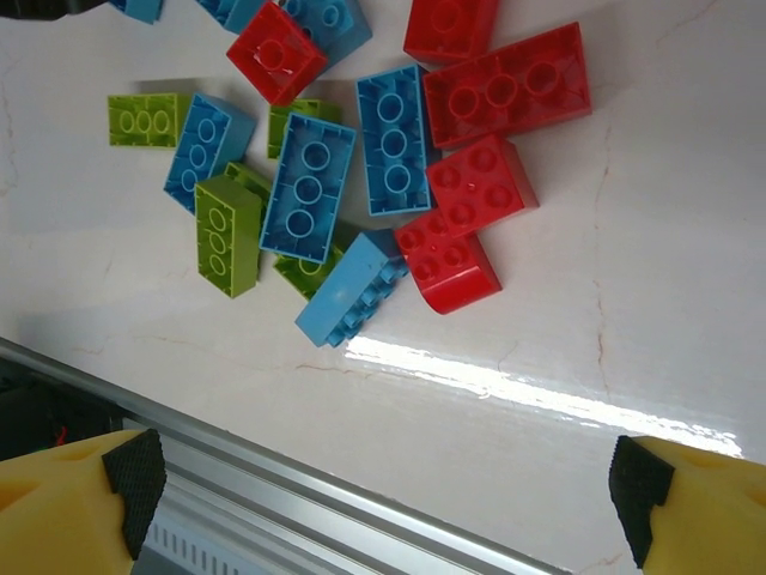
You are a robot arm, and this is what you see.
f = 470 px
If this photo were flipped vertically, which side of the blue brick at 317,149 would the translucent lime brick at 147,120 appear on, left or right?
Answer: Left
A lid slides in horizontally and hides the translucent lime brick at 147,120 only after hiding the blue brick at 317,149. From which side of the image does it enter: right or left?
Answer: Right
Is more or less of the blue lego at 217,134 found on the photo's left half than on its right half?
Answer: More
